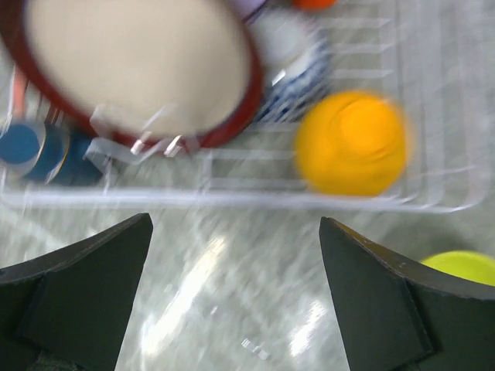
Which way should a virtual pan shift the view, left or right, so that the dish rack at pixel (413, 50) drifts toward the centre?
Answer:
right
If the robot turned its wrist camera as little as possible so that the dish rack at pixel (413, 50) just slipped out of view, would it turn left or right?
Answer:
left
